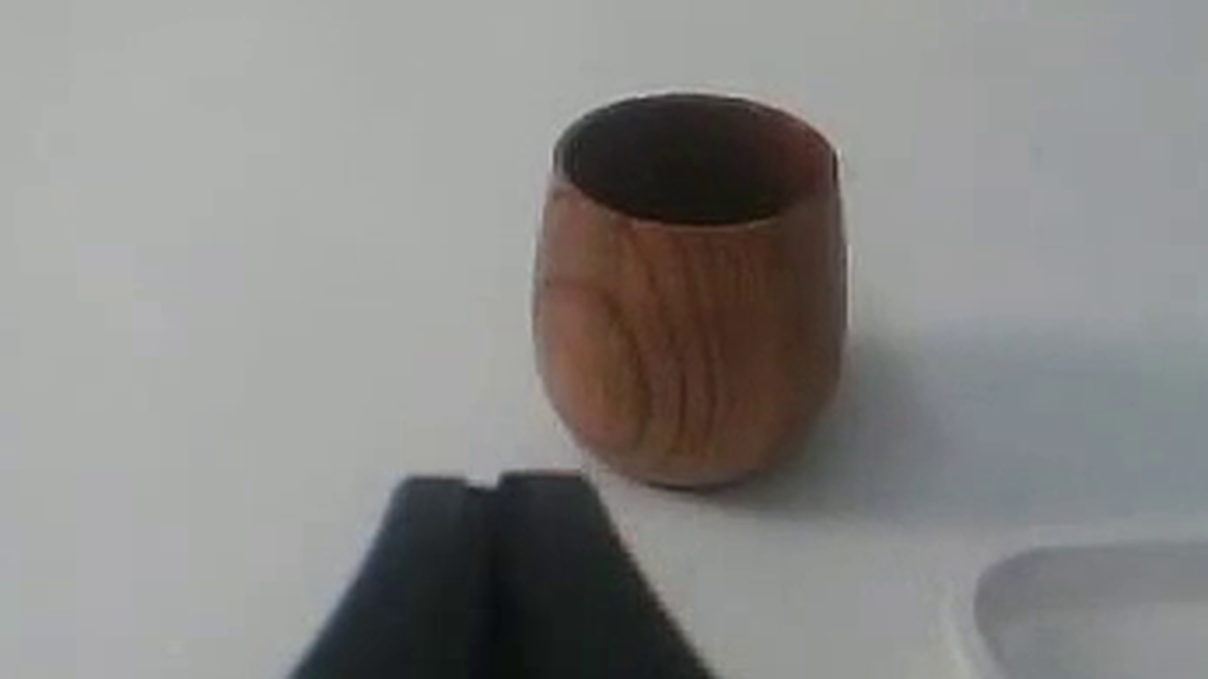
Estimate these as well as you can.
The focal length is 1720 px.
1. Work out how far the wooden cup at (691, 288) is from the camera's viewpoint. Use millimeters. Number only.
370
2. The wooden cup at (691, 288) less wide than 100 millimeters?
yep
